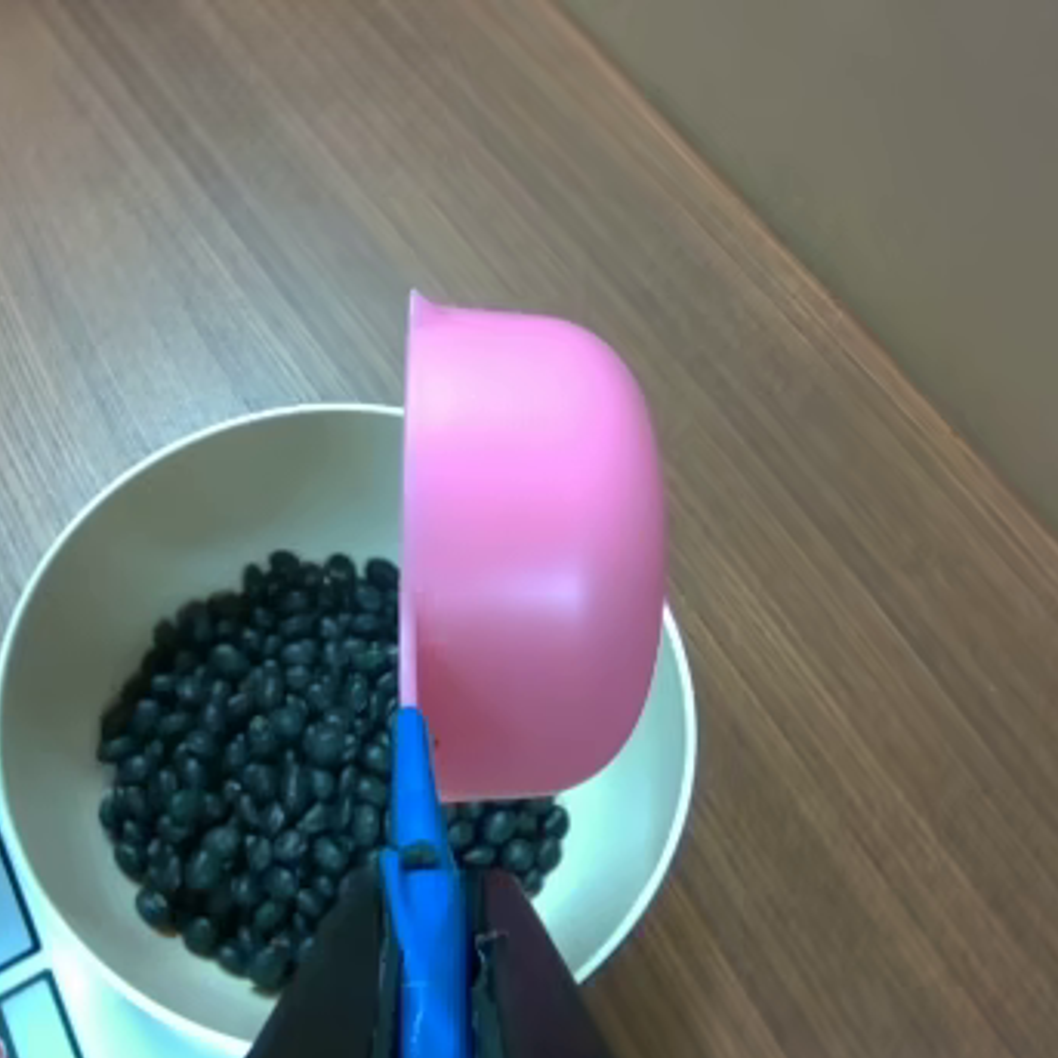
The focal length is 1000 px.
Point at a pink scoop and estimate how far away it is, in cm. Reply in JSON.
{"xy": [532, 535], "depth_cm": 12.3}
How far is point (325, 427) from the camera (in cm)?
28.4
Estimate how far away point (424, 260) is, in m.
0.456
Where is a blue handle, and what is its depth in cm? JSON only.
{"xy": [451, 1053], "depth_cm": 7.0}
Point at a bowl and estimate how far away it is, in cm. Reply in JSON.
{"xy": [279, 479], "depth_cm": 29.3}
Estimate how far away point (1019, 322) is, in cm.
40.5
